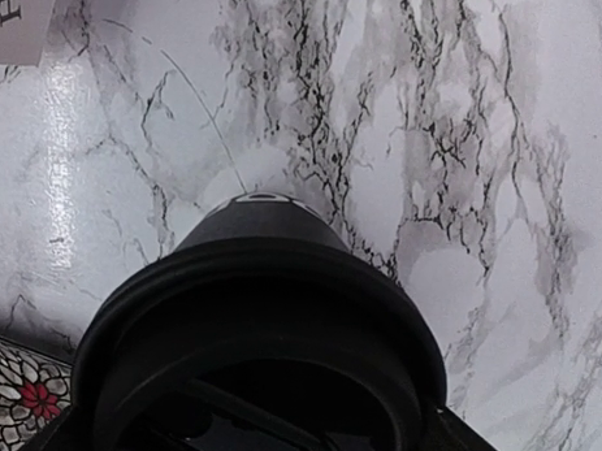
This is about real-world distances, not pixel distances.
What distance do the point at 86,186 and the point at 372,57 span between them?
0.14 meters

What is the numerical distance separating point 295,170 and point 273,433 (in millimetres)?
125

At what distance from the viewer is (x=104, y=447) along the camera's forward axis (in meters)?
0.07

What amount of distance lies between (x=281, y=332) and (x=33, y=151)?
16.5 cm

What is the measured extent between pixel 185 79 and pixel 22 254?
4.64 inches

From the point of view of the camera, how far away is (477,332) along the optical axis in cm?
22.2

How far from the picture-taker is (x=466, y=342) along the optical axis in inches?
8.79

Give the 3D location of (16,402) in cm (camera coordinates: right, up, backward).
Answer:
(-16.1, -10.6, -20.8)

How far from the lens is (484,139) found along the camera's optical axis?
190 mm

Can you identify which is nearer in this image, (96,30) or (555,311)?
(96,30)

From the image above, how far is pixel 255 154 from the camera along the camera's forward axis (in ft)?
0.61

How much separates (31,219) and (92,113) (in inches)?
2.39

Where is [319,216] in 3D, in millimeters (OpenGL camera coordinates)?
(8, 4, -195)

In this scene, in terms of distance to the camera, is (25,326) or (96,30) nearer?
(96,30)

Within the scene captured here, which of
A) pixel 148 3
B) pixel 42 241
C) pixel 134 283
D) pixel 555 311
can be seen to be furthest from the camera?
pixel 555 311

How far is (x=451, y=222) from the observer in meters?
0.20

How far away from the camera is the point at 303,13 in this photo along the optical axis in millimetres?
168

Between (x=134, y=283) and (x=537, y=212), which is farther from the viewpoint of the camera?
(x=537, y=212)

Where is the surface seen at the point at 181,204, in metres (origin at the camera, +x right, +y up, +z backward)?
(-0.052, 0.009, -0.189)

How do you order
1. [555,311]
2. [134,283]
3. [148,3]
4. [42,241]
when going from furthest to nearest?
[555,311] → [42,241] → [148,3] → [134,283]

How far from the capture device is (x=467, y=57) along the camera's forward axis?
0.18 meters

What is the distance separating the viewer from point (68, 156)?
0.18 m

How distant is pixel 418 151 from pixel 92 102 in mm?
142
